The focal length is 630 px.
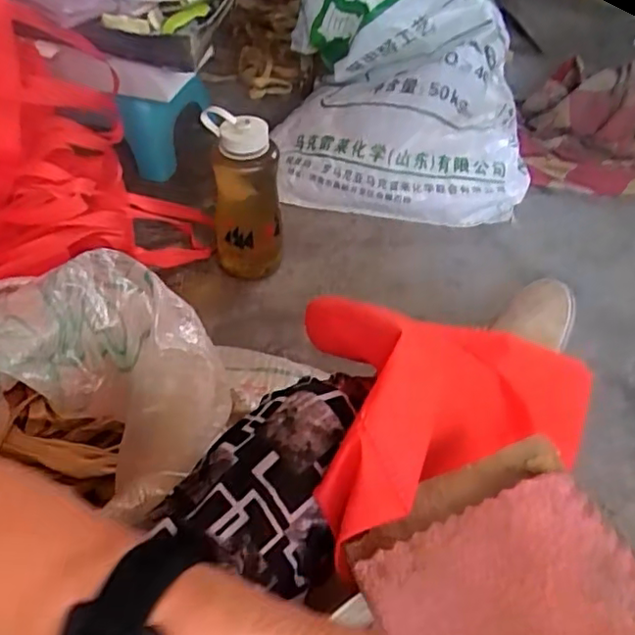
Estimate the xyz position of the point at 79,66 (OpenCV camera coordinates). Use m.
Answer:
(-0.377, -0.399, 0.976)

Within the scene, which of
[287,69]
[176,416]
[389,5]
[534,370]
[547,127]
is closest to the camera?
[176,416]

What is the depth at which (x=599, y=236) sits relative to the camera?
108.8 cm

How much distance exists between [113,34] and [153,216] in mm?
278

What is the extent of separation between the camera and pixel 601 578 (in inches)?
14.05

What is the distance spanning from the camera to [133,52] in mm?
936

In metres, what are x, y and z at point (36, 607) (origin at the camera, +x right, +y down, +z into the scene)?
(-0.096, 0.099, 0.213)

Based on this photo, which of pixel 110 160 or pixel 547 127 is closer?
pixel 110 160

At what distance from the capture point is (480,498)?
1.291ft

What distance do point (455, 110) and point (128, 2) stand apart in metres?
0.55

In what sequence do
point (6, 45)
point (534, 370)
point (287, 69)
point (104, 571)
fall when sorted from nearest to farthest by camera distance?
point (104, 571), point (534, 370), point (6, 45), point (287, 69)

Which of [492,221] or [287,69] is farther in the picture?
[287,69]

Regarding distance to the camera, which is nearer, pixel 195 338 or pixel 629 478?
pixel 195 338

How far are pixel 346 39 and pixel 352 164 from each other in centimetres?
30.9

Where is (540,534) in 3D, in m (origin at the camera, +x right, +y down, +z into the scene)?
(0.130, 0.127, 0.373)

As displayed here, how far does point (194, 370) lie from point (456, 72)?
0.78m

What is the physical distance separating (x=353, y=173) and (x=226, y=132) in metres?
0.30

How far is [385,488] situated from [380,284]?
2.077ft

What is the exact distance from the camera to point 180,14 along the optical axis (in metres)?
1.01

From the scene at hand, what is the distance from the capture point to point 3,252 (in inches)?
29.17

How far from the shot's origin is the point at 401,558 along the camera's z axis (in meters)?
0.36

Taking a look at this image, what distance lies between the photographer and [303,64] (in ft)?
4.45

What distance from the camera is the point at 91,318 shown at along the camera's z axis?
46.0 centimetres
